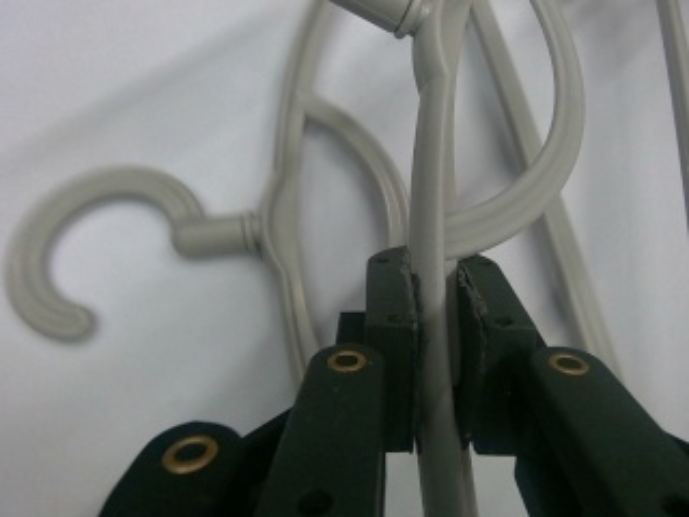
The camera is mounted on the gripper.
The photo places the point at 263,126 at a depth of 0.200 metres.
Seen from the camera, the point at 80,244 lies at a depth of 0.175 metres.
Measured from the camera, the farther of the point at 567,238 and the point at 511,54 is the point at 511,54.
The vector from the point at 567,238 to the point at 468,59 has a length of 0.101 metres.
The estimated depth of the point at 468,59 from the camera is 0.216 metres.
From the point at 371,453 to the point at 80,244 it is 0.157 metres.
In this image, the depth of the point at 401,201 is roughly 0.177 metres.
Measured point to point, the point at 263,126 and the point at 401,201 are 0.069 metres apart.
